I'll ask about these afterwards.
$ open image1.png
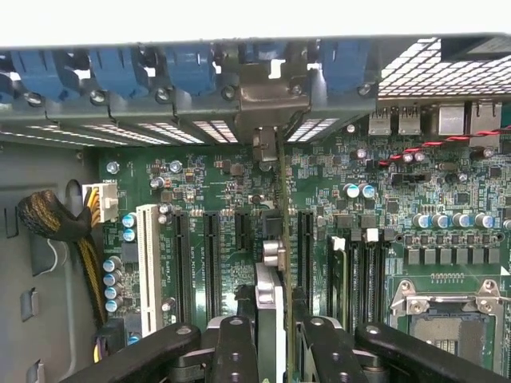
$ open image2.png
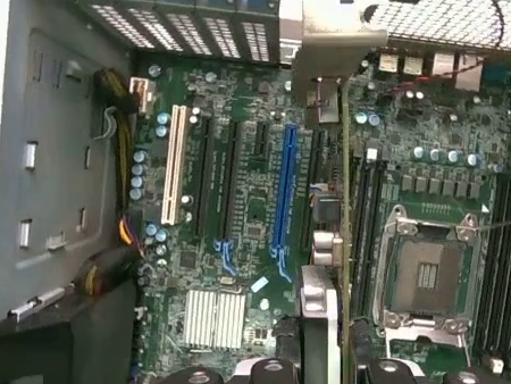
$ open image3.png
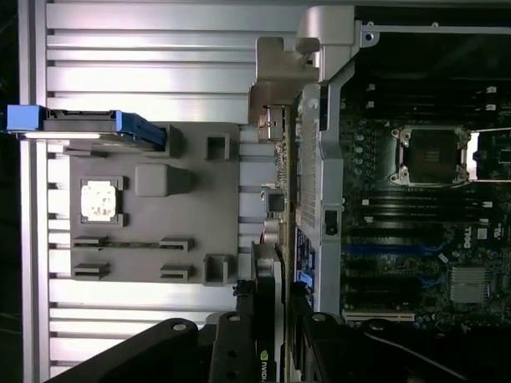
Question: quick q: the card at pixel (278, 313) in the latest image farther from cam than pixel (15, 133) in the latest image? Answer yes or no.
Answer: No.

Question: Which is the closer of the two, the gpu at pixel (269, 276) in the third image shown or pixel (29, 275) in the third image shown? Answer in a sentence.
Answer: Pretty sure it's the gpu at pixel (269, 276) in the third image shown.

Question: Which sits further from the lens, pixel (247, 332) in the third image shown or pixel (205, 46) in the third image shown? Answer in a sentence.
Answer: My answer is pixel (205, 46) in the third image shown.

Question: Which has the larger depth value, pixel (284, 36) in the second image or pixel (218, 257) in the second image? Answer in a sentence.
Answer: The more distant is pixel (218, 257) in the second image.

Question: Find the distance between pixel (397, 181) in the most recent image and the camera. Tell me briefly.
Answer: Depth: 0.408 metres.

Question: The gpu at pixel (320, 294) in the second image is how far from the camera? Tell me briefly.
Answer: Approximately 0.142 metres.

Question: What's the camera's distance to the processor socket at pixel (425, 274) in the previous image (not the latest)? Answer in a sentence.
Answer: It's roughly 0.333 metres from the lens.

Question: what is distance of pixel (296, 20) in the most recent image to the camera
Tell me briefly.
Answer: Around 0.419 metres.

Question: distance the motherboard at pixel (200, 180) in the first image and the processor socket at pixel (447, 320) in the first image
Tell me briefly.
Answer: Just about 0.191 metres.

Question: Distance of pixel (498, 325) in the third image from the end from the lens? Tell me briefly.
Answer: Depth: 0.211 metres.

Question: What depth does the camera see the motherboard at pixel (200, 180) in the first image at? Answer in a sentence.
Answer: Its depth is about 0.208 metres.

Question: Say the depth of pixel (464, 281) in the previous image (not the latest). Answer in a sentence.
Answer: I'd estimate 0.332 metres.

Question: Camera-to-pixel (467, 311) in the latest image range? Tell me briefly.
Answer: Depth: 0.414 metres.

